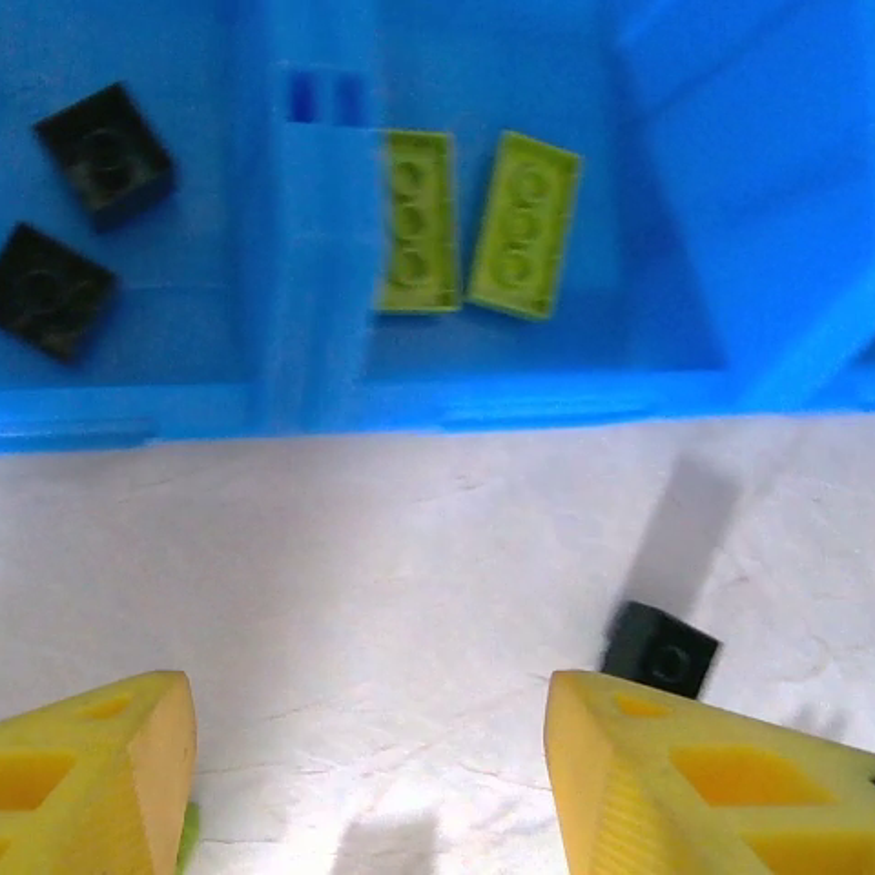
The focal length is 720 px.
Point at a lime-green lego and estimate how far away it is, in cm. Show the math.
Position in the image: (522, 250)
Edges: (485, 218), (567, 235)
Apparent size = sqrt((567 - 485)**2 + (235 - 218)**2) = 84 px
True size ~ 3.2 cm
Depth = focal length * true size / apparent size = 720 * 3.2 / 84 = 27.4 cm
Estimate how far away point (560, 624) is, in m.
0.274
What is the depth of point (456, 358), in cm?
26.4
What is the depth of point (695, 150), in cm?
24.3
